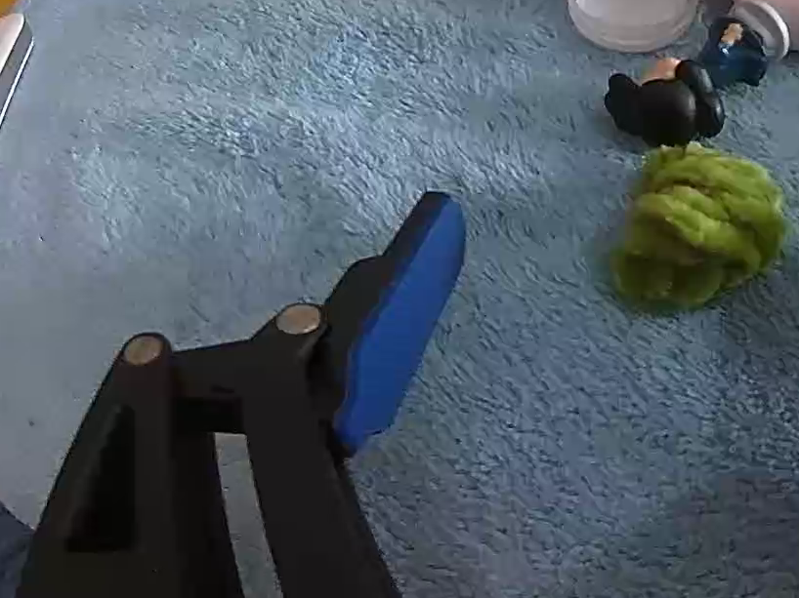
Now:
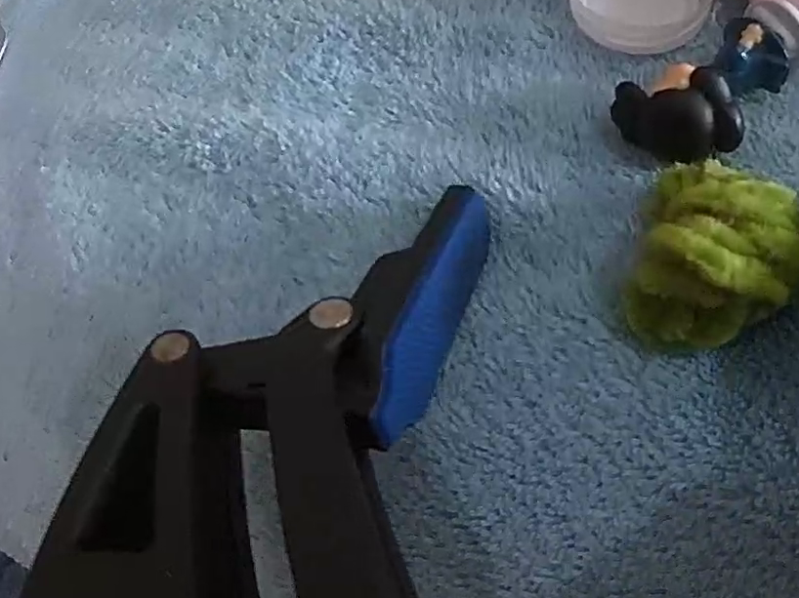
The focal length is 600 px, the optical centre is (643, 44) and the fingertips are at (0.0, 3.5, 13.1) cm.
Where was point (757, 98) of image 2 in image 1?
[738, 90]
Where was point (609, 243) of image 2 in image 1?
[600, 220]
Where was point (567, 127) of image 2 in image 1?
[564, 116]
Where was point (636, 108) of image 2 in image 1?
[627, 98]
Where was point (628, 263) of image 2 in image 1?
[617, 236]
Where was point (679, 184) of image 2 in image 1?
[663, 161]
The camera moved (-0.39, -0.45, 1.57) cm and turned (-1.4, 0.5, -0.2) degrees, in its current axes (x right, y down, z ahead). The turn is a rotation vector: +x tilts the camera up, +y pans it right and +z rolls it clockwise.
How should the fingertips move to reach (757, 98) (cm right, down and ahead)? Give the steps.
Match in image 1: (738, 90)
Lens distortion: small
Corrected for the turn = (738, 90) rotated by (1.4, -0.5, 0.2) degrees = (732, 76)
Shift in x = 732 - 757 = -25 px
Pixels from centre = 732 - 643 = 89 px
Depth = (focal length * move right - pixels from centre * move ahead) / shift = (600 * (-0.39) - 89 * 1.57) / (-25) = (-234 - 139.73) / (-25) = -373.73 / (-25) = 14.9 cm
Right of the camera = (x - centre x) * depth / focal length = (757 - 643) * 14.9 / 600 = 2.8 cm
Down from the camera = (y - centre y) * depth / focal length = (98 - 44) * 14.9 / 600 = 1.3 cm
Offset = (right, down, depth) - fingertips = (2.8, 1.3, 14.9) - (0.0, 3.5, 13.1) = (2.8, -2.2, 1.8) cm
Would closing now pinch that exact spot? no
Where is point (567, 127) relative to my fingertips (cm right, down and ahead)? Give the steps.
Match in image 1: (564, 116)
Lens distortion: small
Corrected for the turn = (564, 116) rotated by (1.4, -0.5, 0.2) degrees = (559, 101)
Shift in y = 101 - 127 = -26 px
Pixels from centre = 101 - 44 = 57 px
Depth = (focal length * move down - pixels from centre * move ahead) / shift = (600 * (-0.45) - 57 * 1.57) / (-26) = (-270 - 89.49) / (-26) = -359.49 / (-26) = 13.8 cm
Right of the camera = (x - centre x) * depth / focal length = (567 - 643) * 13.8 / 600 = -1.7 cm
Down from the camera = (y - centre y) * depth / focal length = (127 - 44) * 13.8 / 600 = 1.9 cm
Offset = (right, down, depth) - fingertips = (-1.7, 1.9, 13.8) - (0.0, 3.5, 13.1) = (-1.7, -1.6, 0.7) cm
Would closing now pinch that exact spot? maybe
